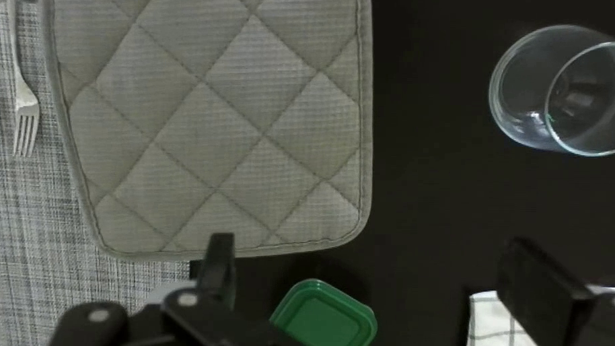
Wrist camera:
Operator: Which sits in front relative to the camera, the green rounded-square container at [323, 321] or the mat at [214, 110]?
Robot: mat
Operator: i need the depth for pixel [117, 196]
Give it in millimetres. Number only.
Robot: 334
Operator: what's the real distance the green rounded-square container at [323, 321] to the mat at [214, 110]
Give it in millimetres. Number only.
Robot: 237
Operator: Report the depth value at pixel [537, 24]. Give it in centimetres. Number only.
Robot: 41
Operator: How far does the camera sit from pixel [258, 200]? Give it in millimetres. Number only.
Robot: 341
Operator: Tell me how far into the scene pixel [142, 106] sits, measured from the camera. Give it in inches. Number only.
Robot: 13
